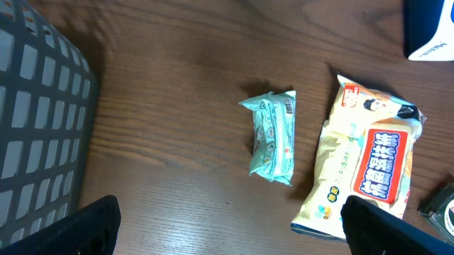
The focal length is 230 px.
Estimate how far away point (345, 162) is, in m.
0.283
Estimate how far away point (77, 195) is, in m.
0.298
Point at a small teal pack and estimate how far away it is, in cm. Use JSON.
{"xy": [272, 106], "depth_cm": 28.1}
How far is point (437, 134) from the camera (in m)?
0.336
